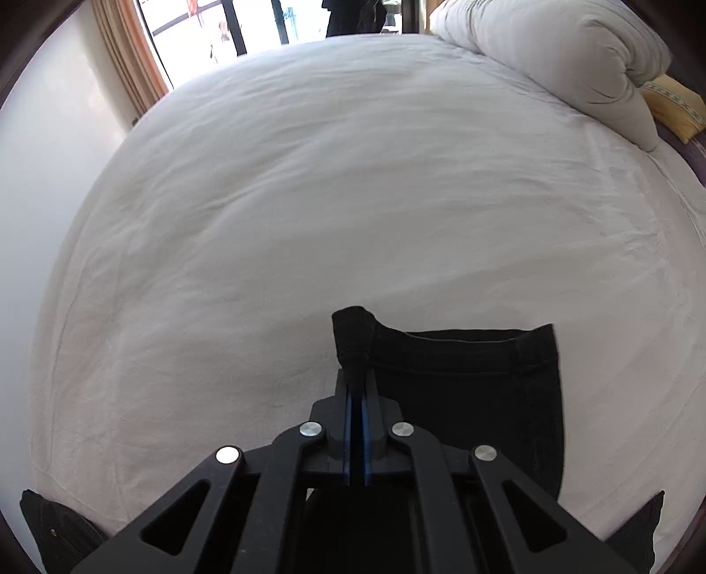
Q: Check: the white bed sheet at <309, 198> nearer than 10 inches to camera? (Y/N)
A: Y
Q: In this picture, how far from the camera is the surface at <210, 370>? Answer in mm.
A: Approximately 156 millimeters
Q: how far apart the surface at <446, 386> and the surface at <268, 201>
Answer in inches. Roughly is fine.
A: Approximately 7 inches
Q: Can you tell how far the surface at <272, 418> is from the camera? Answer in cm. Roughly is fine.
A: Approximately 14 centimeters
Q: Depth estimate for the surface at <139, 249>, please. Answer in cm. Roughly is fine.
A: Approximately 20 centimeters
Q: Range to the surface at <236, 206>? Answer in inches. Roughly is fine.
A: Approximately 8 inches
